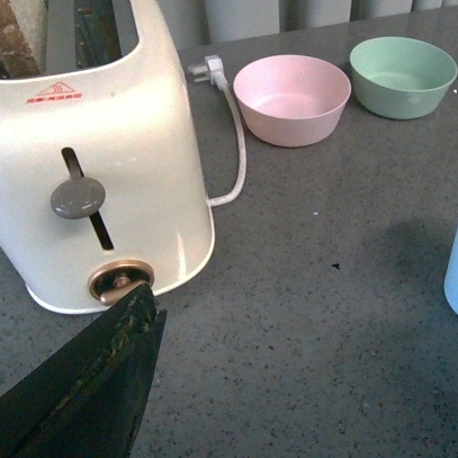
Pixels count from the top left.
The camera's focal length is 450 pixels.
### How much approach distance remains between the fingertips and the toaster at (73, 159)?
I'd say 11.9 centimetres.

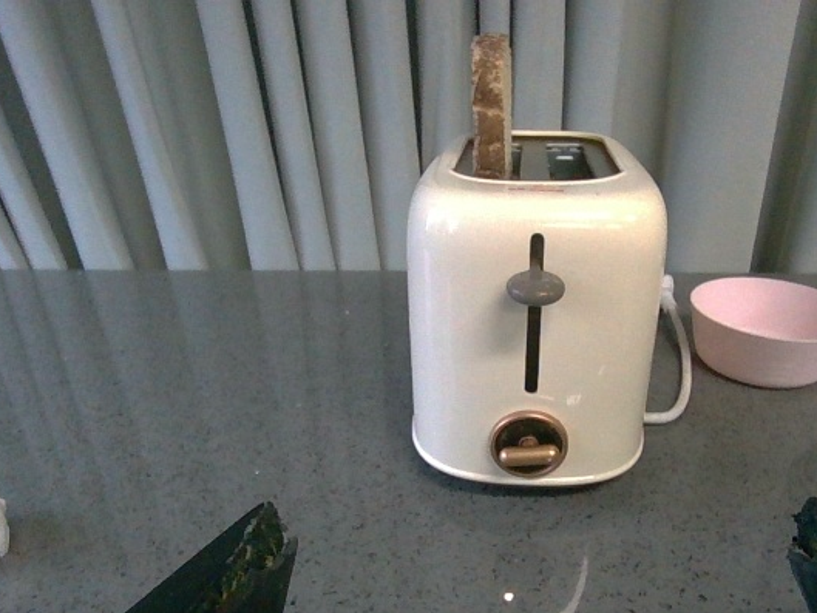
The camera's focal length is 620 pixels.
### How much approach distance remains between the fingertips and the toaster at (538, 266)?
I'd say 17.8 centimetres.

